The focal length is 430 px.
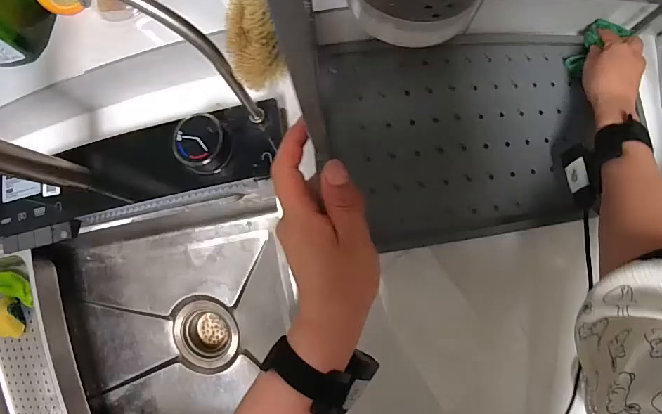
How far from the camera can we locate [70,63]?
0.370 meters

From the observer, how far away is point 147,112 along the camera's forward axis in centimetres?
44.5

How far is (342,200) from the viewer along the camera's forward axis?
263 millimetres

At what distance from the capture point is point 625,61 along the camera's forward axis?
346mm

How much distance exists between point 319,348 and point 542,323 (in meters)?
0.295

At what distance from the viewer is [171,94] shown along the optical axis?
43.9 centimetres

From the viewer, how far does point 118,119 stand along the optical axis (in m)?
0.449

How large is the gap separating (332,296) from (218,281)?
41.4cm

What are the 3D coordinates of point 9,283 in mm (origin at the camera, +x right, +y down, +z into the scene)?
(-538, 122, 559)

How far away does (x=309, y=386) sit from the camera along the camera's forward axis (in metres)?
0.274

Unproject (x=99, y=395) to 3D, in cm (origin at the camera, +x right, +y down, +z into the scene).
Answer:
(-41.7, 32.6, 62.8)

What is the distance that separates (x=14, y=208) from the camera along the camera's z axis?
0.414 m

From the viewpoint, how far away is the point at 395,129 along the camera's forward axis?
0.433 metres

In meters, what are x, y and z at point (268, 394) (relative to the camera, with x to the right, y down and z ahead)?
(-0.045, 0.127, 0.273)

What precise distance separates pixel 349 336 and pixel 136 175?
1142 mm
